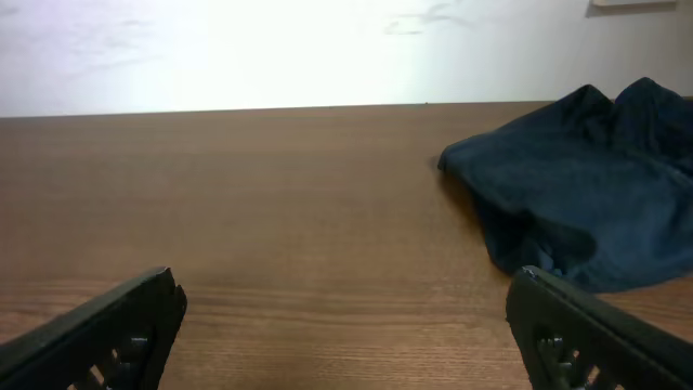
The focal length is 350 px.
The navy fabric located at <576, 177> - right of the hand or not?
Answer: yes
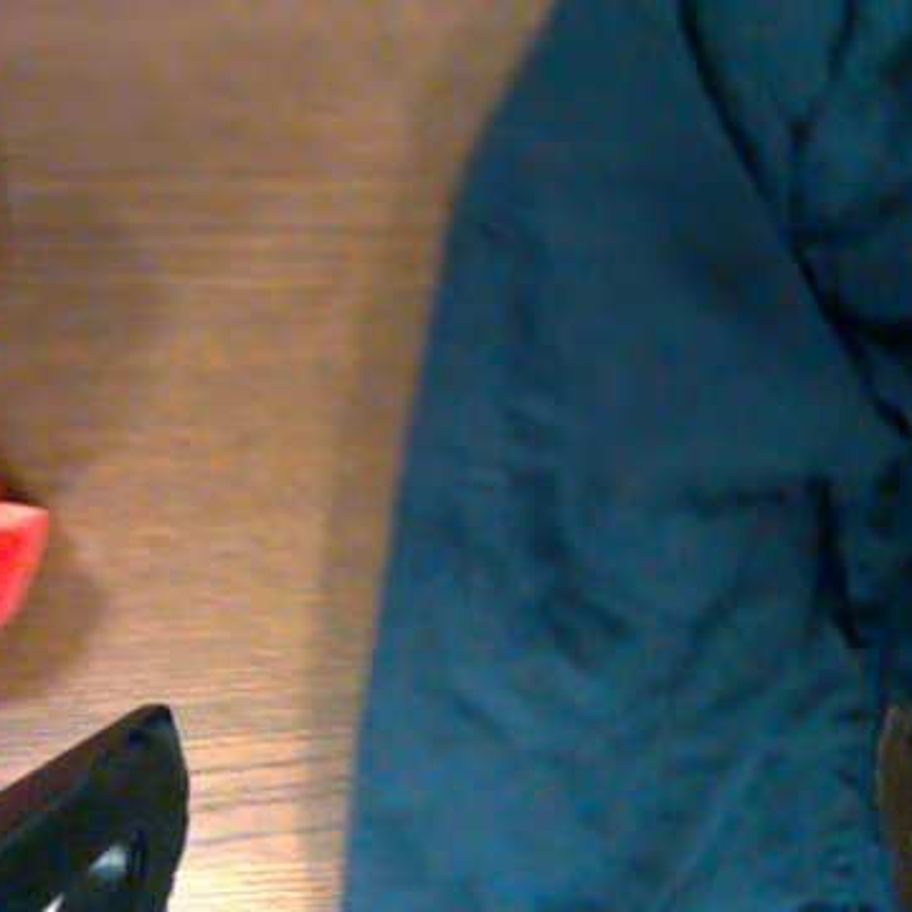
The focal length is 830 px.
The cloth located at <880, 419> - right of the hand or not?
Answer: yes
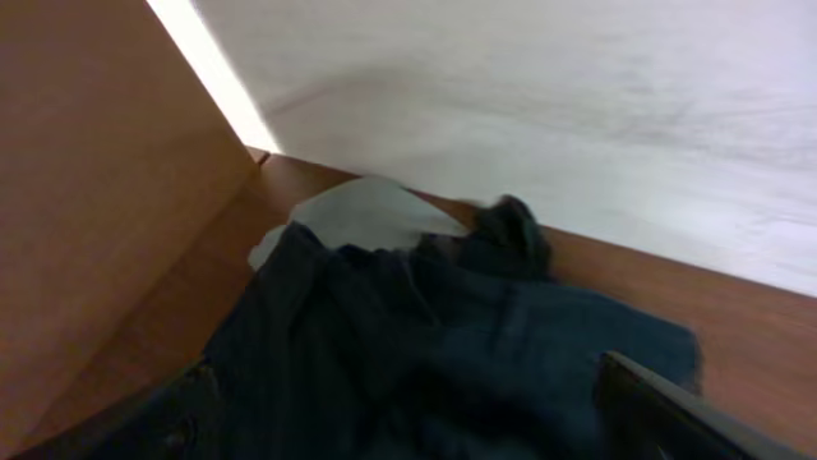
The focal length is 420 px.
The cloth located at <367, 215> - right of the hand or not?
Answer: no
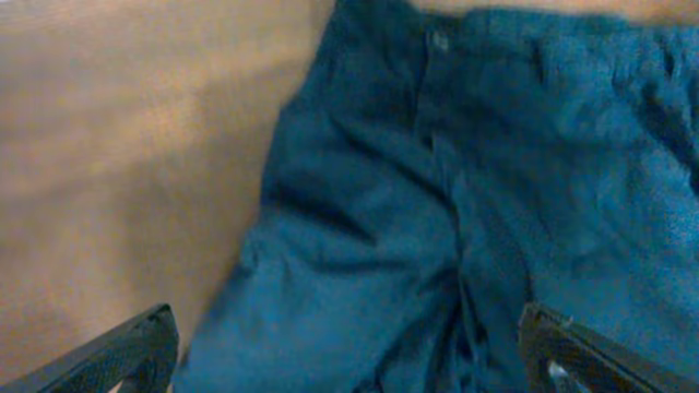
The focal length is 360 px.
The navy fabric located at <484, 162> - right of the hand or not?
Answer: yes
